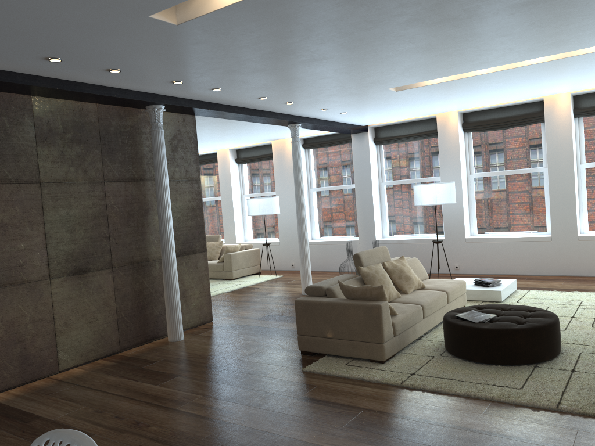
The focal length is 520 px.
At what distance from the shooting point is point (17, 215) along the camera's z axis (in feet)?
16.8

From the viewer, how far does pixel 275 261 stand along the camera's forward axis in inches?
478

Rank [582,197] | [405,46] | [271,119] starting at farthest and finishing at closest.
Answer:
[582,197] > [271,119] > [405,46]

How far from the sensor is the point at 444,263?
9801 mm

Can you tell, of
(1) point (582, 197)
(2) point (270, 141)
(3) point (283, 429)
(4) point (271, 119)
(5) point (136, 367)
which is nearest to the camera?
(3) point (283, 429)

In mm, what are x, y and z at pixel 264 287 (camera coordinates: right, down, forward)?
(-638, 1237, 9840)

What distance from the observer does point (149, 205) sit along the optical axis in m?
6.45

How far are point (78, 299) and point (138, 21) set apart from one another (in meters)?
3.24

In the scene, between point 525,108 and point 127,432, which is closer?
point 127,432

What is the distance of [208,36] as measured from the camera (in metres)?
4.16

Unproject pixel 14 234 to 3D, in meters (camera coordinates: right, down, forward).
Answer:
(-2.80, 0.12, 5.10)

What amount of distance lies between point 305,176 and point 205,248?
4.99m

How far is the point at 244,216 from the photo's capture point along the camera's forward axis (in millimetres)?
13016

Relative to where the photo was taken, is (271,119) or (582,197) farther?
(582,197)

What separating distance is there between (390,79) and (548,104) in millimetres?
3813

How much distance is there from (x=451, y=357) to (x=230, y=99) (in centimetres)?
412

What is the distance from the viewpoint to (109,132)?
6.03m

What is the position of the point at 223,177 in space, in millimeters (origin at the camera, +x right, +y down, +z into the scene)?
(-1850, -1139, 12865)

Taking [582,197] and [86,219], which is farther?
[582,197]

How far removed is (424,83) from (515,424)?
4645 millimetres

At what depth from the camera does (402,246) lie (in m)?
10.3

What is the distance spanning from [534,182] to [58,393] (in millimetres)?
8049

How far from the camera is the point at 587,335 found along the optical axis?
523 centimetres
